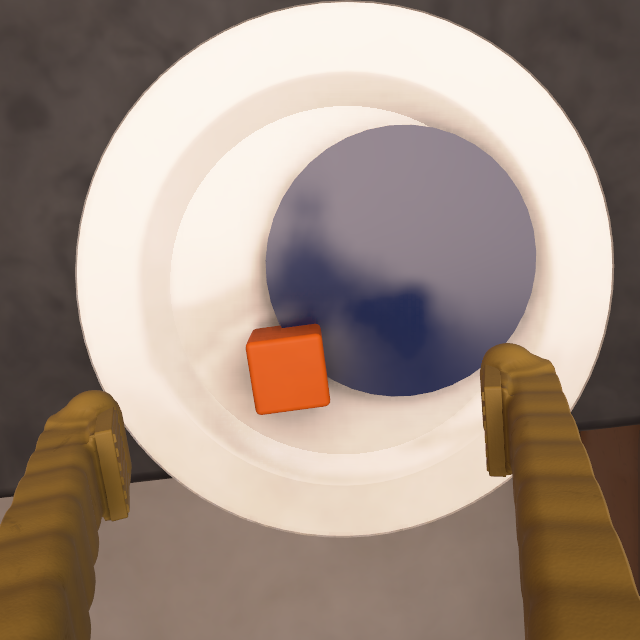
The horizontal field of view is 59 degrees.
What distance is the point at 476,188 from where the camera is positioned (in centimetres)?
30.5

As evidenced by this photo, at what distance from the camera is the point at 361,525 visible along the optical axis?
0.343 m

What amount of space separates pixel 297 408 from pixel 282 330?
4.4cm

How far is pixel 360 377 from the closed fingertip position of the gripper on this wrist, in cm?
9.8

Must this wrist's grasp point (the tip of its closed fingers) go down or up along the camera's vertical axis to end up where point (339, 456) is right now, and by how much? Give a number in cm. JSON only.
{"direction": "down", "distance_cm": 4.5}

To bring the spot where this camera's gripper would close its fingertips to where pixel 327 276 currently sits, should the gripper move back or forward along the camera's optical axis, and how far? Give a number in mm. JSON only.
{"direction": "forward", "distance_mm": 82}

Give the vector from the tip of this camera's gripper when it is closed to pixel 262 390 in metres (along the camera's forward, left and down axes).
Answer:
(0.064, 0.024, -0.001)

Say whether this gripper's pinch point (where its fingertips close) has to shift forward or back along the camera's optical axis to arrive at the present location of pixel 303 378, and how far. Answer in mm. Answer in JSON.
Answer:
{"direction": "forward", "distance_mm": 63}

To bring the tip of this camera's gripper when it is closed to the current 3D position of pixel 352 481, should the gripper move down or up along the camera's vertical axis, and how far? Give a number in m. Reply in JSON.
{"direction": "down", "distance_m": 0.059}

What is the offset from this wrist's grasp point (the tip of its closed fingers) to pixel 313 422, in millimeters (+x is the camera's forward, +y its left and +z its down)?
(110, -3, 24)

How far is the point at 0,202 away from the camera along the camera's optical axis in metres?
0.317

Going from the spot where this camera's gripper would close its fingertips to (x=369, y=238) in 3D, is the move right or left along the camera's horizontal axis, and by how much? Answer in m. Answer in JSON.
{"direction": "right", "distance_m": 0.033}

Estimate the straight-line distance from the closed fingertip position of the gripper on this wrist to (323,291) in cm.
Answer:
9.9

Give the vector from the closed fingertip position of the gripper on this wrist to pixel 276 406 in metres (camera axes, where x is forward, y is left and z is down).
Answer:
(0.066, 0.016, 0.007)

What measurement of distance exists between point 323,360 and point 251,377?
0.126 ft

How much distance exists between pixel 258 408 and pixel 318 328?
5.3 cm

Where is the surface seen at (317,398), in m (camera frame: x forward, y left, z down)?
(0.296, 0.001, 0.041)

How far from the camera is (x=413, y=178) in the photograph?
11.96 inches

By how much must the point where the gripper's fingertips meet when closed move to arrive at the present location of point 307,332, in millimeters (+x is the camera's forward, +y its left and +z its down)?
(66, 0, -32)

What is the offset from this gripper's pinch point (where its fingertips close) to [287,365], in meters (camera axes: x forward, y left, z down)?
(0.062, 0.010, -0.015)
